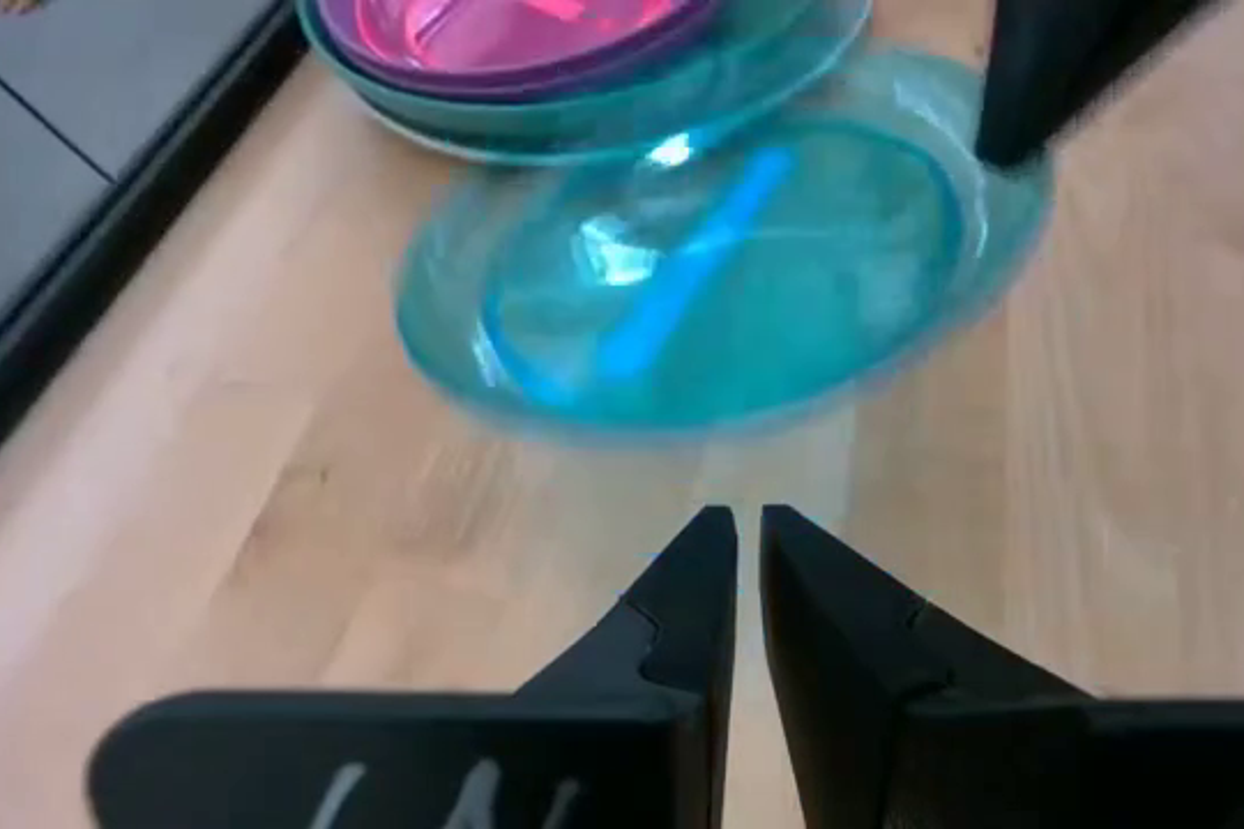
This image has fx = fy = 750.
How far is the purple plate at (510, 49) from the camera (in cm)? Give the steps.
Real size ≈ 13.9 cm
Opposite edges: (342, 49), (673, 49)
Size in pixels = 673 - 342 = 331 px
Distance = focal length * real size / size in pixels = 750 * 13.9 / 331 = 31.5 cm
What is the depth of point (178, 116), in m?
0.336
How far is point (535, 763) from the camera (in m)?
0.035
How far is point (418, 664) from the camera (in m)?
0.217
